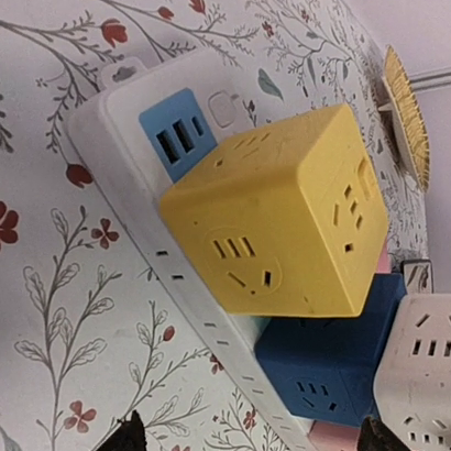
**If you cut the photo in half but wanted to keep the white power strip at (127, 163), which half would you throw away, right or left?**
right

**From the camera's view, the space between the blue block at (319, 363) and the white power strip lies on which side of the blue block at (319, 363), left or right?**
left

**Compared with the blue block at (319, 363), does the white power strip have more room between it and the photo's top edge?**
no

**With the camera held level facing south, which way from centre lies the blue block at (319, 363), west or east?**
west

